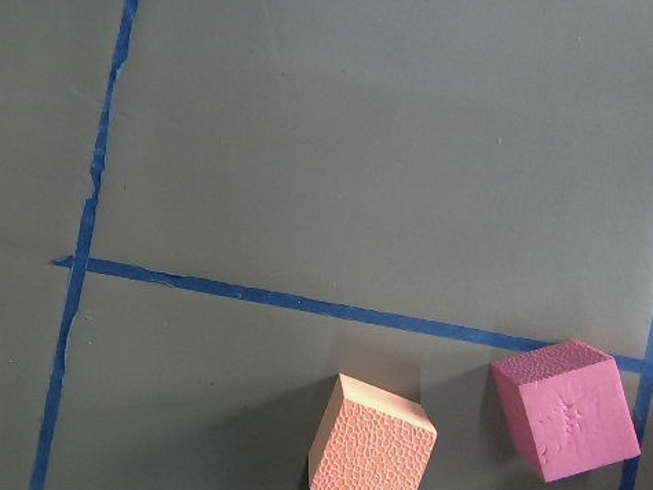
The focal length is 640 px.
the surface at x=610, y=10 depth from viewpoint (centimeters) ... 44
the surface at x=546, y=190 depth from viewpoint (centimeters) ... 44
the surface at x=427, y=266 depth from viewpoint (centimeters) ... 44
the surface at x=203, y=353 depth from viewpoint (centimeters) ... 44
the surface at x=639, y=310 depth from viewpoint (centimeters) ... 45
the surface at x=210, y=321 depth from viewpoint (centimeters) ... 44
